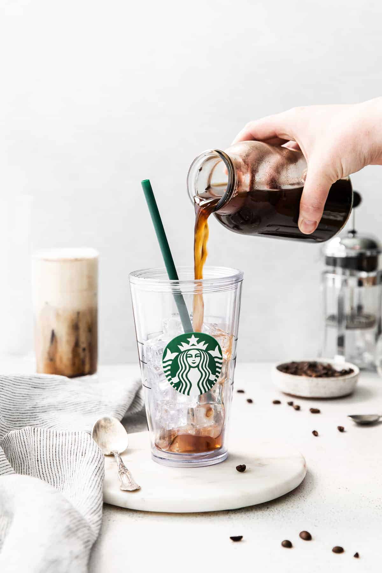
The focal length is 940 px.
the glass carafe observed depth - 82.4 cm.
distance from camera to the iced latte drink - 106.3 cm.
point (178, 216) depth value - 121.5 cm.
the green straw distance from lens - 80.4 cm.
